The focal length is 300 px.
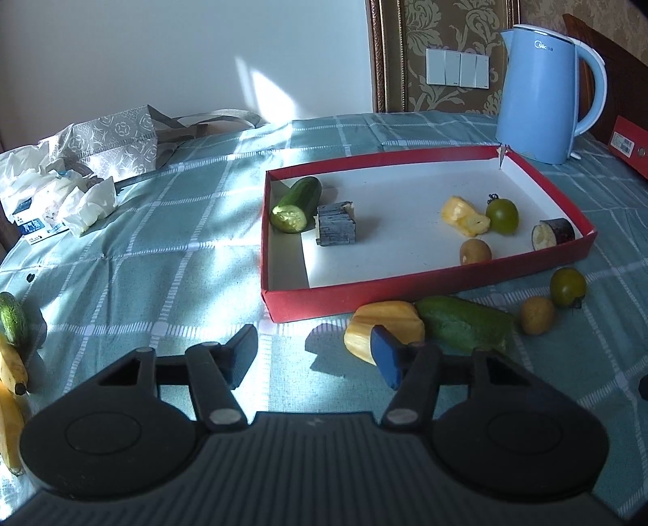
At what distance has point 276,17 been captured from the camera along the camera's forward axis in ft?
1.75

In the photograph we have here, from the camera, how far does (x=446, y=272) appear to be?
191 millimetres

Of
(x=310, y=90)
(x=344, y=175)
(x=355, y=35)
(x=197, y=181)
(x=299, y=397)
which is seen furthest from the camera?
(x=310, y=90)

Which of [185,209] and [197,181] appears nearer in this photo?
[185,209]

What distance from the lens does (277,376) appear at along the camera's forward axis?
182mm

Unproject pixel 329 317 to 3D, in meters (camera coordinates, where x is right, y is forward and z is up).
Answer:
(0.011, 0.215, -0.044)

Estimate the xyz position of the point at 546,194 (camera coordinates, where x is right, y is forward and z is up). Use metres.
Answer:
(0.269, 0.267, 0.072)

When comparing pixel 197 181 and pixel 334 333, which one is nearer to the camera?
pixel 334 333

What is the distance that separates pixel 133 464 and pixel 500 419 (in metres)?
0.08

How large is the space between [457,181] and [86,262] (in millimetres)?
466

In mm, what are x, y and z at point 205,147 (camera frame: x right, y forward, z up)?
(-205, 517, 206)

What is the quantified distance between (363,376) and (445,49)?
2.334 feet

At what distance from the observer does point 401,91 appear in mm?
595

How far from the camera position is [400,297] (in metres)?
0.20

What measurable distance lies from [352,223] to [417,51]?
564mm

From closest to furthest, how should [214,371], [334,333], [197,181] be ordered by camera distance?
[214,371] → [334,333] → [197,181]

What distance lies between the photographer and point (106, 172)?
1.412 ft

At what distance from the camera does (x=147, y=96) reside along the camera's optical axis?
2.082 ft

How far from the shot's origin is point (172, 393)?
0.544ft

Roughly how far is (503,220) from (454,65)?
538 millimetres

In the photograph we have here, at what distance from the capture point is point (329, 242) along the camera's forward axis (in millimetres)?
262

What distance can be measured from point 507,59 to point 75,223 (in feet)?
3.12

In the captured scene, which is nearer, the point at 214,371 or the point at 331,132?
the point at 214,371
